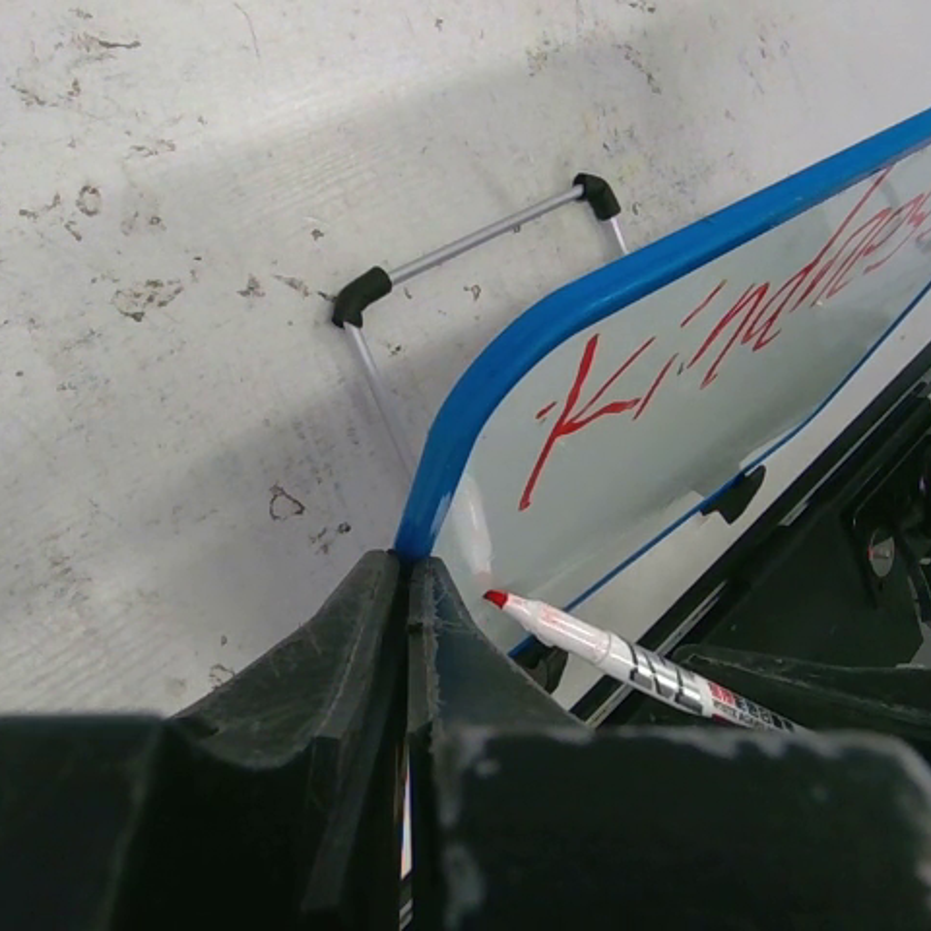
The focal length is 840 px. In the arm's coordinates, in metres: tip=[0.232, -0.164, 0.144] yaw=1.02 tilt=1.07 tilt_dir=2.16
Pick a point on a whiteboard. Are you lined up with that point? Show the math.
Whiteboard: at (637, 392)
Going straight down, the gripper lands at: (157, 543)
Error right in the picture ≈ 0.041 m
Error up in the picture ≈ 0.034 m
Picture right, in the arm's axes = (cos(yaw), sin(yaw)) = (cos(1.02), sin(1.02)) = (0.523, 0.852)
Picture up, in the arm's axes = (-sin(yaw), cos(yaw)) = (-0.852, 0.523)
Move = error right × picture right + error up × picture up = 0.041 × (0.523, 0.852) + 0.034 × (-0.852, 0.523) = (-0.008, 0.053) m
Goal = tip + move = (0.232, -0.164) + (-0.008, 0.053) = (0.224, -0.111) m
Length of the move = √((-0.008)² + 0.053²) = 0.054 m
Lined up (within 0.02 m)? 0.054 ≥ 0.02, so no
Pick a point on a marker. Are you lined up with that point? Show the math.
Marker: at (625, 660)
Going straight down, the gripper lands at: (157, 543)
Error right in the picture ≈ 0.080 m
Error up in the picture ≈ -0.027 m
Picture right, in the arm's axes = (cos(yaw), sin(yaw)) = (cos(1.02), sin(1.02)) = (0.523, 0.852)
Picture up, in the arm's axes = (-sin(yaw), cos(yaw)) = (-0.852, 0.523)
Move = error right × picture right + error up × picture up = 0.080 × (0.523, 0.852) + (-0.027) × (-0.852, 0.523) = (0.065, 0.054) m
Goal = tip + move = (0.232, -0.164) + (0.065, 0.054) = (0.297, -0.110) m
Length of the move = √(0.065² + 0.054²) = 0.085 m
Lined up (within 0.02 m)? 0.085 ≥ 0.02, so no
